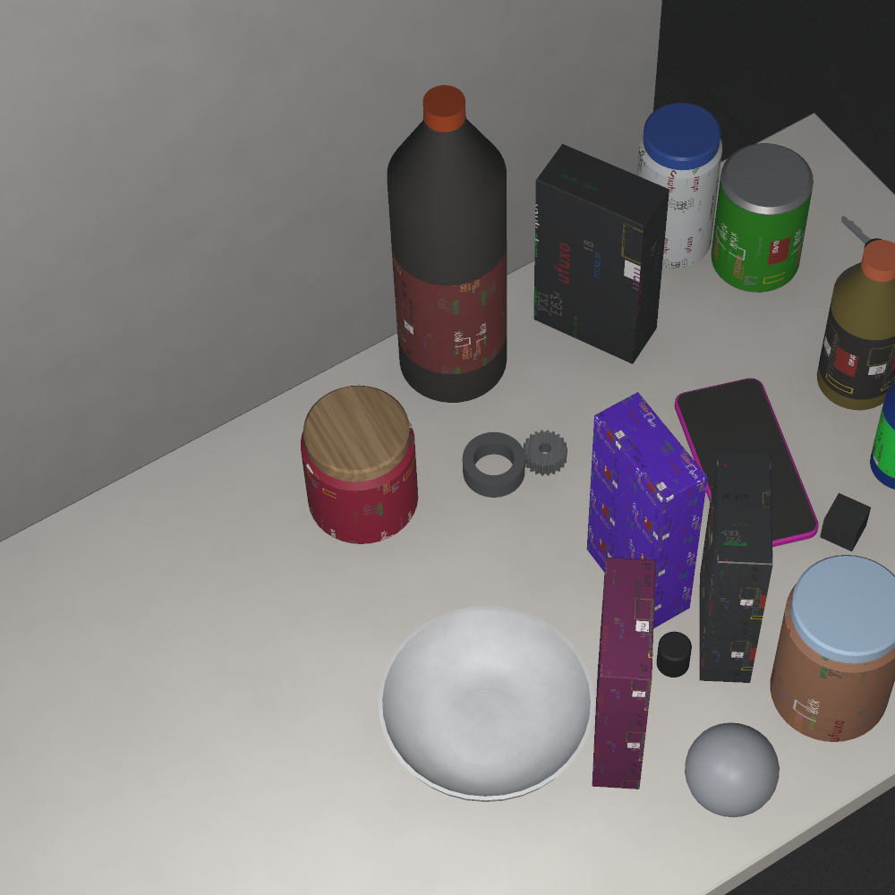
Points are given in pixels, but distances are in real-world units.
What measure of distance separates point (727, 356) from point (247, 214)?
1.554ft

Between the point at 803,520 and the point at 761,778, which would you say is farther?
the point at 803,520

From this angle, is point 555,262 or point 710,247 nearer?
point 555,262

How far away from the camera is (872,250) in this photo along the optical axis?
1703 millimetres

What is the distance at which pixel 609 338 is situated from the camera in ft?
6.02

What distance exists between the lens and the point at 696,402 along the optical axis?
1.81 meters

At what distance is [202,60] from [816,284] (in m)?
0.54

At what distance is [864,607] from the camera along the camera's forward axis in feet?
5.13

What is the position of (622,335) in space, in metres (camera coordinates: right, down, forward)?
(0.141, -0.090, 1.821)

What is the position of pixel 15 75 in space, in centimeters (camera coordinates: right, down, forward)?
(-33.5, -28.8, 175.5)

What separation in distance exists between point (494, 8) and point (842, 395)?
498 mm

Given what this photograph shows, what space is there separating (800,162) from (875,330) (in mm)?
172

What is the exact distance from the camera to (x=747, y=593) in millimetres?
1573

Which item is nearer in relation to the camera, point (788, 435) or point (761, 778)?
point (761, 778)

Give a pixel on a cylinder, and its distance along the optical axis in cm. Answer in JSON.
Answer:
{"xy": [674, 654], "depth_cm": 166.6}

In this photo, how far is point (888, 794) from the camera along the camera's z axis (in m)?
2.45

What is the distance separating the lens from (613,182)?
1.72 metres

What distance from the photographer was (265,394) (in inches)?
89.48
